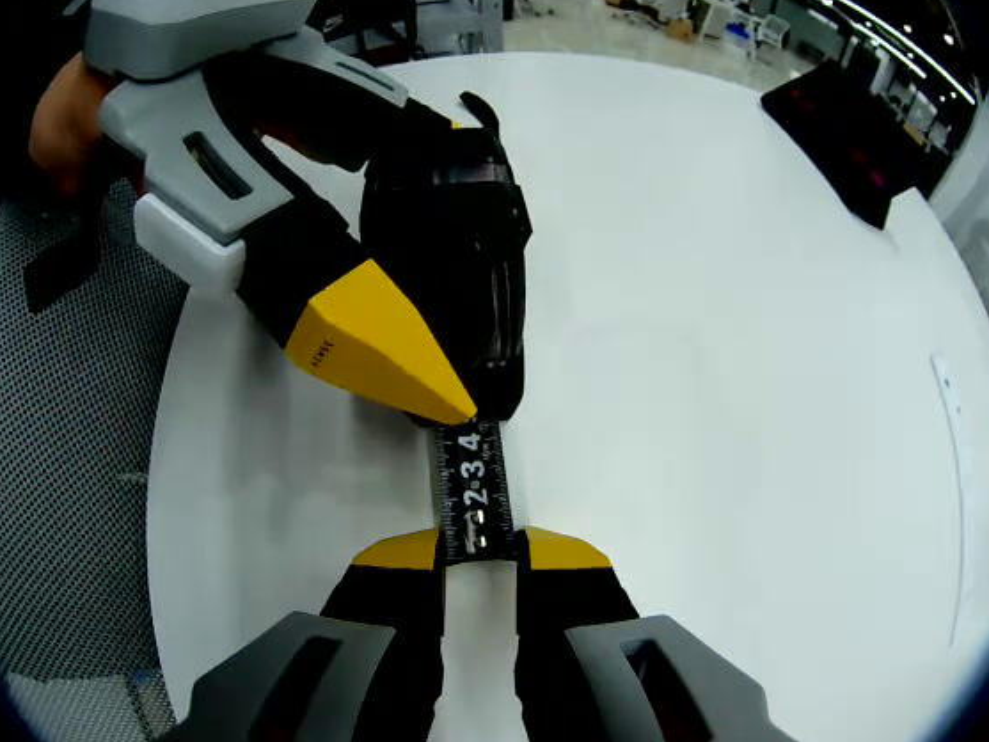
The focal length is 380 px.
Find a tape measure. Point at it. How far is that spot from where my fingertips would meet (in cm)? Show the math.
Where the fingertips would meet: at (492, 513), depth ≈ 12.5 cm
Tape measure: at (474, 517), depth ≈ 10.7 cm
Forward = object depth − fingertip depth = 10.7 − 12.5 = -1.8 cm
Right of the fingertips ≈ -0.6 cm
Down from the fingertips ≈ -0.8 cm
Straight-line distance = √(forward² + right² + down²) = √((-1.8)² + (-0.6)² + (-0.8)²) = 2.1 cm
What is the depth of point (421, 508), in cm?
13.5
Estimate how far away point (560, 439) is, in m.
0.144
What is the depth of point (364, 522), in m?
0.132
